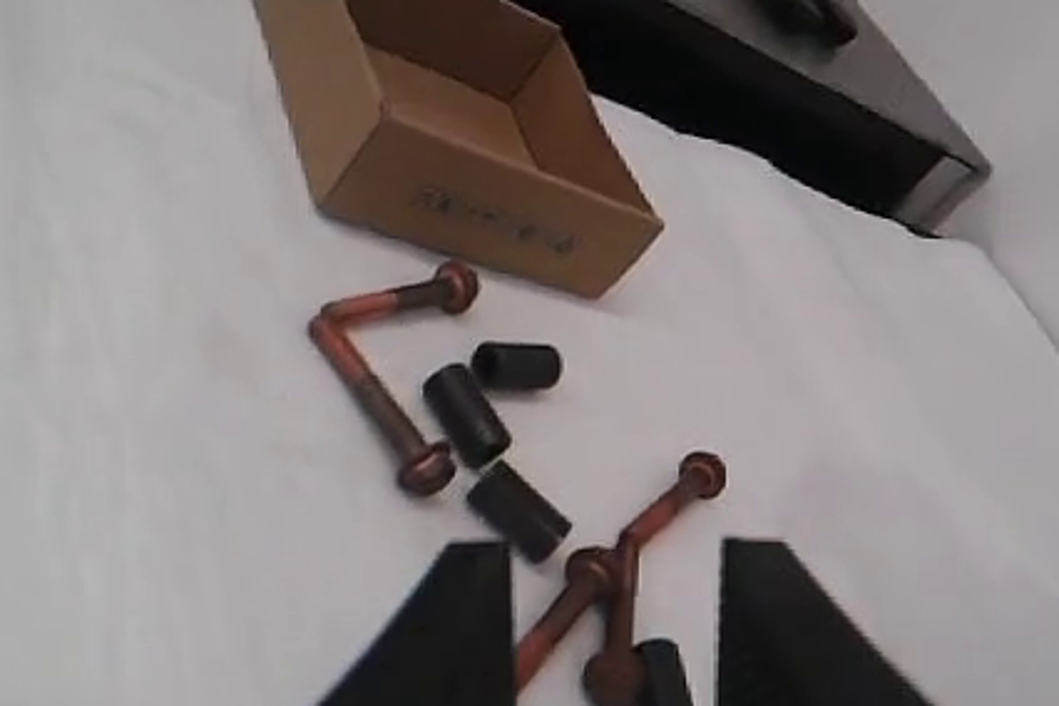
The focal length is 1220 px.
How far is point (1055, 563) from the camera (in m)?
0.68
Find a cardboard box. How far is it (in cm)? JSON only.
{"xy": [456, 207], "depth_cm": 47.7}
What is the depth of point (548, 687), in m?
0.38
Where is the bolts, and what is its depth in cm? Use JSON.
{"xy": [371, 391], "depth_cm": 39.9}
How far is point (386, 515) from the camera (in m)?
0.38
